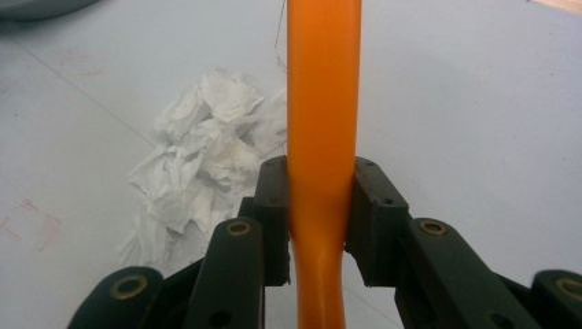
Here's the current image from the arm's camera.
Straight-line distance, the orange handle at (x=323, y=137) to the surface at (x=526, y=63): 24.5 cm.
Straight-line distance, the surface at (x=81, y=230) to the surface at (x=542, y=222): 31.6 cm.
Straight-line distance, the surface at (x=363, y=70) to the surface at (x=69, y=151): 25.3 cm.
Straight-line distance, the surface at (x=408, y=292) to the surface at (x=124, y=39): 32.9 cm.
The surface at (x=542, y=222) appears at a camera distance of 19.0 cm.
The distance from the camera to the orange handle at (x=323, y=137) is 8.9 cm.
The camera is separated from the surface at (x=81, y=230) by 21.5 cm.
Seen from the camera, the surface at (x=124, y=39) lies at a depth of 29.0 cm.
